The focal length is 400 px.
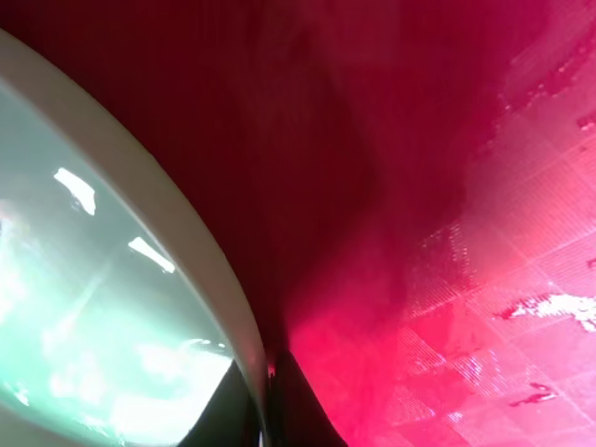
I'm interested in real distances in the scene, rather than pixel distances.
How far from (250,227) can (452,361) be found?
5.1 cm

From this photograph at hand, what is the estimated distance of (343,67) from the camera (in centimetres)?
6.2

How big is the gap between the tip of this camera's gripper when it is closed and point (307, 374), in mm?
14

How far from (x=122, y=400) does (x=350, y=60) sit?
131mm

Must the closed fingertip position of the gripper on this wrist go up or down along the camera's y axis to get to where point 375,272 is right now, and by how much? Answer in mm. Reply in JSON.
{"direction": "up", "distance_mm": 25}

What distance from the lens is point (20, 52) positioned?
7.0cm

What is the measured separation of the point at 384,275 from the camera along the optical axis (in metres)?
0.08

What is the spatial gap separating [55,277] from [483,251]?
0.362 ft

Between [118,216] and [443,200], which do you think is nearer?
[443,200]

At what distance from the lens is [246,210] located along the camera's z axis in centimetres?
8.1

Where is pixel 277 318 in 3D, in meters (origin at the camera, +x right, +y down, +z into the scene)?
(-0.005, 0.022, 0.095)

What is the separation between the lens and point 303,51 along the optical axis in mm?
62

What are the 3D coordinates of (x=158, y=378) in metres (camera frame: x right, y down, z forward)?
(-0.043, 0.047, 0.120)

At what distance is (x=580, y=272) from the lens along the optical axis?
2.74 inches

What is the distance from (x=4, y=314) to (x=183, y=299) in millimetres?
78

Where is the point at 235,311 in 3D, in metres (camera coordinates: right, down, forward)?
(-0.013, 0.018, 0.082)

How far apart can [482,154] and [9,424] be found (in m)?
0.20

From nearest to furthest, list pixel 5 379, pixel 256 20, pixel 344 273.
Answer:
pixel 256 20
pixel 344 273
pixel 5 379

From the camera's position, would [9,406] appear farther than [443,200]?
Yes

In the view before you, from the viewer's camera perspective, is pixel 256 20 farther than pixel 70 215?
No

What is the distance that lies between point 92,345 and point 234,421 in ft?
0.27

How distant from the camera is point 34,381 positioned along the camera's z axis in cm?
14.4

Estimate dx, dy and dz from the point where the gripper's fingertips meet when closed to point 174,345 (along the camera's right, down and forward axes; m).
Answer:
(-0.026, -0.001, 0.014)

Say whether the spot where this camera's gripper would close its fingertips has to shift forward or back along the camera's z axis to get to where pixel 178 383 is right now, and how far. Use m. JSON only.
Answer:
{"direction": "forward", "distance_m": 0.024}

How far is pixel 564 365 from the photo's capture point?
80mm

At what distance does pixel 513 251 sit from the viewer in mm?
71

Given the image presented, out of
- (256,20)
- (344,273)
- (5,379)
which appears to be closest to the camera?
(256,20)
